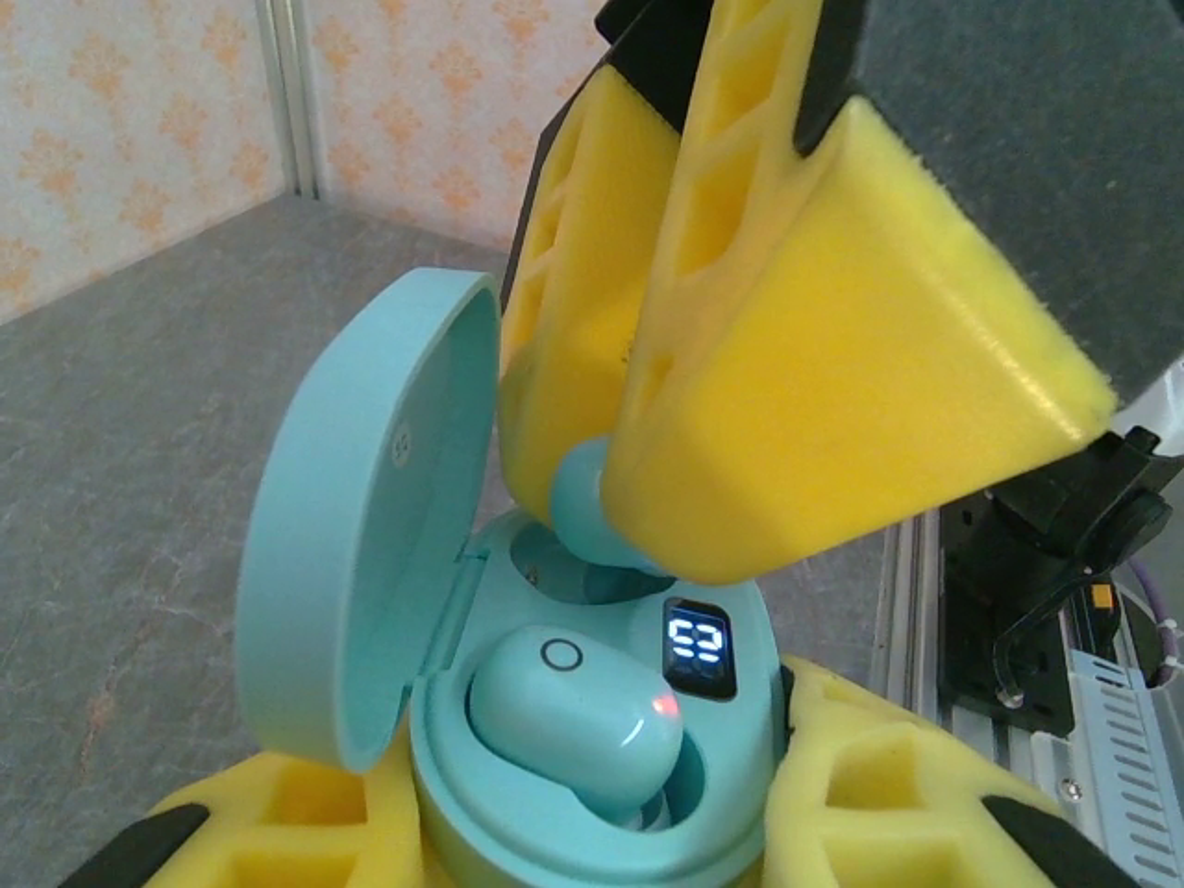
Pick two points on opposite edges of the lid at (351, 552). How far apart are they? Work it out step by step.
Actual span ≈ 4.4 cm
Edge pixels: (297, 754), (429, 270)
Span in pixels = sqrt((429 - 297)^2 + (754 - 270)^2) = 502 px
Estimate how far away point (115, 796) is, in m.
0.324
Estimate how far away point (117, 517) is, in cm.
44.6
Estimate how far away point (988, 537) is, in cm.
44.3
